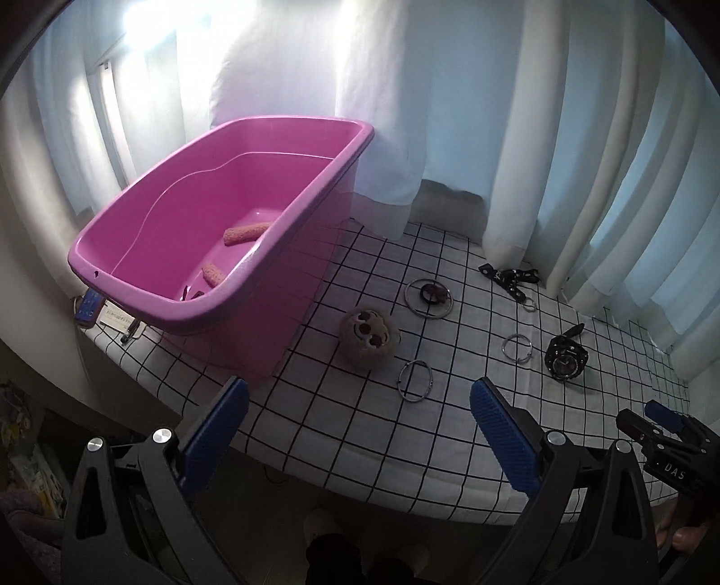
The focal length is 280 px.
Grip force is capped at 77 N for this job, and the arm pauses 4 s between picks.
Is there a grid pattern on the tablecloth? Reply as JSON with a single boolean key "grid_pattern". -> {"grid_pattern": true}
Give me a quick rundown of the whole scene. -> A table with a white cloth and black grid lines holds a big pink tub on the left, with a couple of fuzzy pinkish items inside. To the right are a fuzzy brown item with a face, some silver rings, a black watch and a black strap-like item. Pale curtains hang behind, and gripper jaws with blue pads reach in from the bottom.
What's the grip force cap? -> The grip force cap is 77 N.
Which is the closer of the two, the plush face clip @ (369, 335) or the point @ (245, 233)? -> The plush face clip
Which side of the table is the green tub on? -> Left side, but the tub is pink.
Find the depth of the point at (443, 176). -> Approximately 0.419 m
